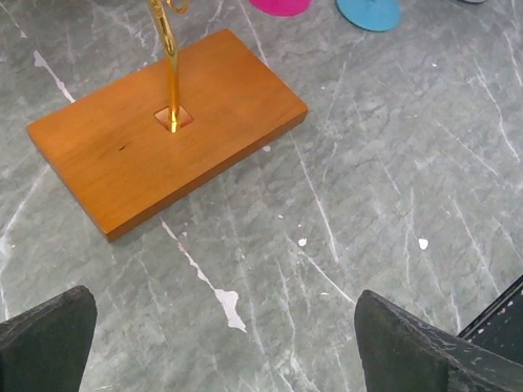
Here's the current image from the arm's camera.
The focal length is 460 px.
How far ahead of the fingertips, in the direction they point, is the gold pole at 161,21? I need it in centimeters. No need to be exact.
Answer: 23 cm forward.
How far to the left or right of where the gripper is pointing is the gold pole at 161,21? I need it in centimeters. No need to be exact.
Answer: I'd say 5 cm to the left.
